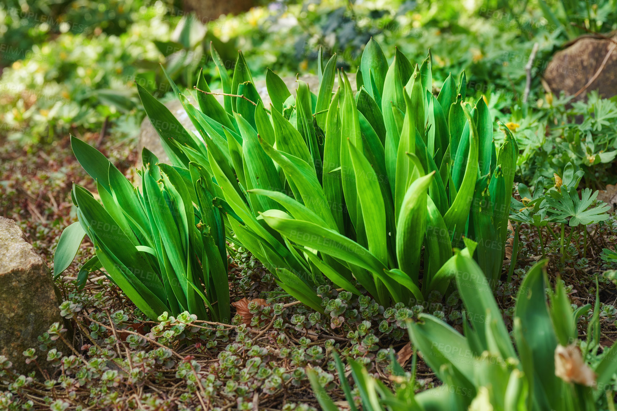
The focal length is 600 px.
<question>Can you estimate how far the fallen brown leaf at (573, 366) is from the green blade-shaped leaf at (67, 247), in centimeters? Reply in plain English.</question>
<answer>About 52.2 centimetres, straight-line.</answer>
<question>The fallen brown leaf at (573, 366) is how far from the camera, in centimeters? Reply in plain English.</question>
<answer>Looks like 41.8 centimetres.</answer>
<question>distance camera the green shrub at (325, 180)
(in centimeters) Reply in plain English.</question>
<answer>It's about 62.8 centimetres away.</answer>
